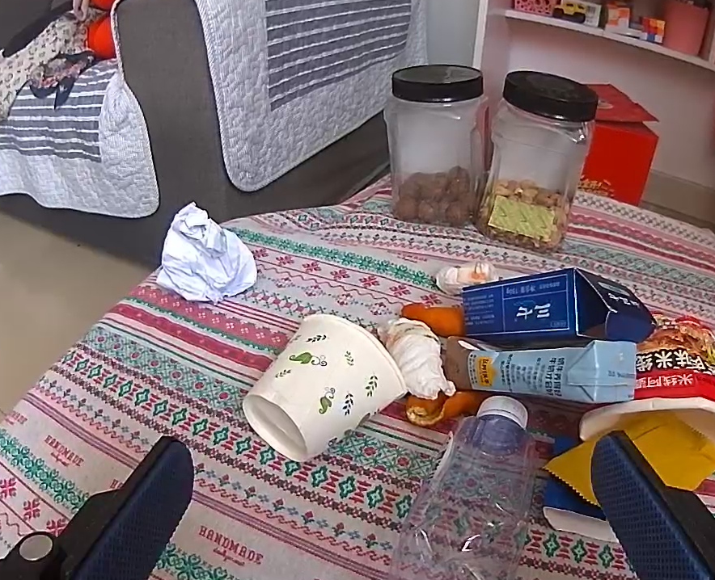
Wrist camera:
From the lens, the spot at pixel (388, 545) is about 249 mm away.
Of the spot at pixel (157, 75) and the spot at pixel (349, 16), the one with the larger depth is the spot at pixel (349, 16).
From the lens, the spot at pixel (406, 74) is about 468 mm away.
